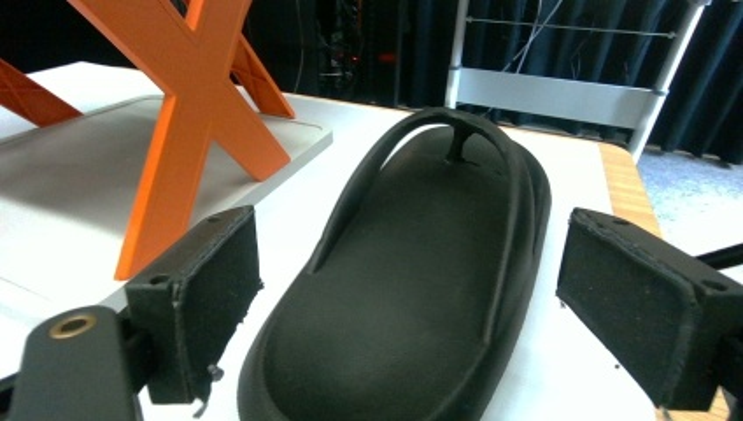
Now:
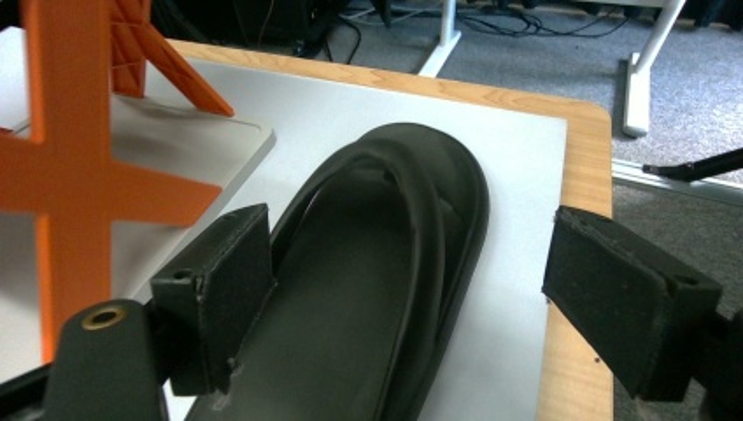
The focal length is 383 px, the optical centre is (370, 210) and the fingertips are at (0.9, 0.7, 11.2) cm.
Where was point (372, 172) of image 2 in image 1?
[433, 155]
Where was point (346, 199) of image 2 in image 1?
[411, 169]
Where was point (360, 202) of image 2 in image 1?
[426, 171]
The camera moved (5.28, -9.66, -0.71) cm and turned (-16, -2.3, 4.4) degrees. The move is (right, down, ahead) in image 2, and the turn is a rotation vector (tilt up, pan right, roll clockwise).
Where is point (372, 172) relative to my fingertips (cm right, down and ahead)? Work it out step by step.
Same point in image 1: (433, 155)
Lens distortion: small
With the camera's turn undone = (433, 155) rotated by (16, 2.3, -4.4) degrees = (446, 31)
Parallax in y = 31 - 172 = -141 px
Pixels from centre = 31 - 210 = -179 px
Depth = (focal length · move down - pixels from centre · move ahead) / parallax = (383 · (-9.66) - (-179) · (-0.71)) / (-141) = (-3699.78 - 127.09) / (-141) = -3826.87 / (-141) = 27.1 cm
Right of the camera = (x - centre x) · depth / focal length = (372 - 370) · 27.1 / 383 = 0.1 cm
Down from the camera = (y - centre y) · depth / focal length = (172 - 210) · 27.1 / 383 = -2.7 cm
From the fingertips = (right, down, depth) - fingertips = (0.1, -2.7, 27.1) - (0.9, 0.7, 11.2) = (-0.8, -3.4, 15.9) cm
Between the fingers? no
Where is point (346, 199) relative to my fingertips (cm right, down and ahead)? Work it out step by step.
Same point in image 1: (411, 169)
Lens distortion: small
With the camera's turn undone = (411, 169) rotated by (16, 2.3, -4.4) degrees = (422, 50)
Parallax in y = 50 - 199 = -149 px
Pixels from centre = 50 - 210 = -160 px
Depth = (focal length · move down - pixels from centre · move ahead) / parallax = (383 · (-9.66) - (-160) · (-0.71)) / (-149) = (-3699.78 - 113.6) / (-149) = -3813.38 / (-149) = 25.6 cm
Right of the camera = (x - centre x) · depth / focal length = (346 - 370) · 25.6 / 383 = -1.6 cm
Down from the camera = (y - centre y) · depth / focal length = (199 - 210) · 25.6 / 383 = -0.7 cm
From the fingertips = (right, down, depth) - fingertips = (-1.6, -0.7, 25.6) - (0.9, 0.7, 11.2) = (-2.5, -1.4, 14.4) cm
Between the fingers? no
